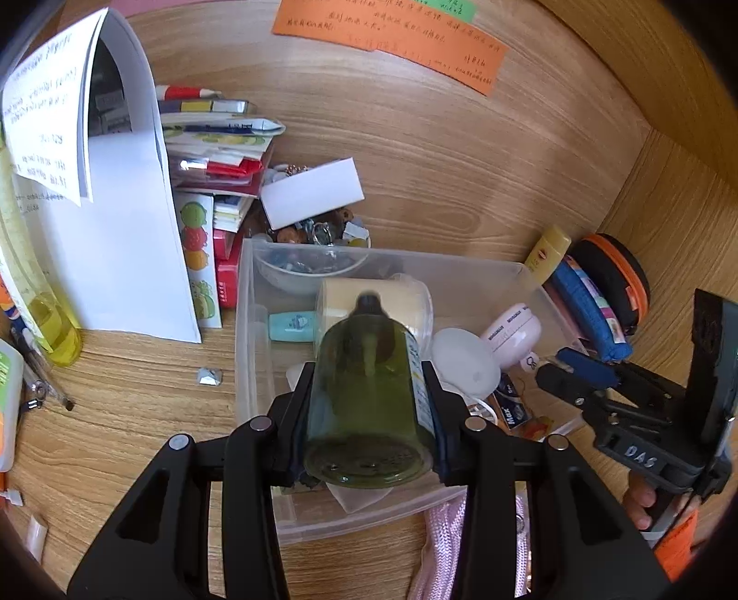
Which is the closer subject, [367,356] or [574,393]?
[367,356]

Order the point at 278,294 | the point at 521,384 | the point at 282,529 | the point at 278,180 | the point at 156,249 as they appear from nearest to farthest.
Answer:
the point at 282,529
the point at 156,249
the point at 278,180
the point at 278,294
the point at 521,384

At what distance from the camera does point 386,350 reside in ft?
0.294

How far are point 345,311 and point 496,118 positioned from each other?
252mm

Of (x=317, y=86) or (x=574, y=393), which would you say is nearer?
(x=574, y=393)

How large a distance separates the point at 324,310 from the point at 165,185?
0.360ft

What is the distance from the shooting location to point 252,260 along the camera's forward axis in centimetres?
15.7

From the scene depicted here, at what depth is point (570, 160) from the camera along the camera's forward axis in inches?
10.67

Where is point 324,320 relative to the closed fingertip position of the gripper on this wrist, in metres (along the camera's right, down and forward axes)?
(-0.025, -0.023, 0.028)

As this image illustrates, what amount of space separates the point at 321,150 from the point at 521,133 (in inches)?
8.61

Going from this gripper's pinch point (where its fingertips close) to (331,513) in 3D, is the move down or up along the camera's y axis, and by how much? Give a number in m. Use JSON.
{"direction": "down", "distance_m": 0.091}

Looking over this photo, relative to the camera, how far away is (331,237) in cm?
21.7

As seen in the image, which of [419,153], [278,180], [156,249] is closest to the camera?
[156,249]

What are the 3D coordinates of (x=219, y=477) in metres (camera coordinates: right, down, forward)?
(-0.044, 0.052, 0.062)

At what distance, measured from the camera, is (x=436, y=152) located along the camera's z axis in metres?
0.252

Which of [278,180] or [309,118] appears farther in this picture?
[309,118]

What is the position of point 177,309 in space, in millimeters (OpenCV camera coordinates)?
(-131, 7, 163)

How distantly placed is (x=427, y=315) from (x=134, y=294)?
0.651ft

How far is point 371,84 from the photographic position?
0.637ft

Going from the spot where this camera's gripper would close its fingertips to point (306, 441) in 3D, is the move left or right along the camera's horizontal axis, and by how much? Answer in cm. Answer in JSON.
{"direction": "left", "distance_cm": 1.8}

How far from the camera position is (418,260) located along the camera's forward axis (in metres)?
0.210

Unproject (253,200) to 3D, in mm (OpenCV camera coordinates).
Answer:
(-84, -72, 185)

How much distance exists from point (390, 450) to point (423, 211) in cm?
27.3

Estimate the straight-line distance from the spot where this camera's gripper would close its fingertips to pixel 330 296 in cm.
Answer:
5.3

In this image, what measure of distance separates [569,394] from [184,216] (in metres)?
0.259

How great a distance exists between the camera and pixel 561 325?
21.2 centimetres

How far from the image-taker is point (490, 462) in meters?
0.060
